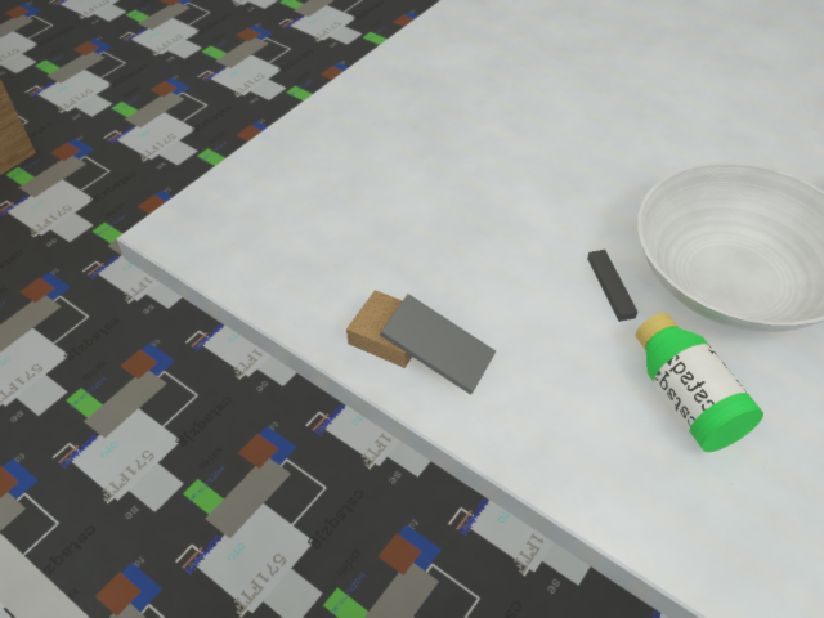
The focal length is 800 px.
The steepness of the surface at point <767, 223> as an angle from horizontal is 42 degrees.
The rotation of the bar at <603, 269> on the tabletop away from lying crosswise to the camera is 77 degrees.
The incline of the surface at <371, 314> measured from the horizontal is 0 degrees.
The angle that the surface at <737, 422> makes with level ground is 89 degrees.
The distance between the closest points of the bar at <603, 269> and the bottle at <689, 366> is 2.6 centimeters.
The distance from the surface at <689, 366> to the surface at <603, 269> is 13.6 centimeters.
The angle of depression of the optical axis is 51 degrees.
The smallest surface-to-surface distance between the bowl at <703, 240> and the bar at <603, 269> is 2.7 centimeters.
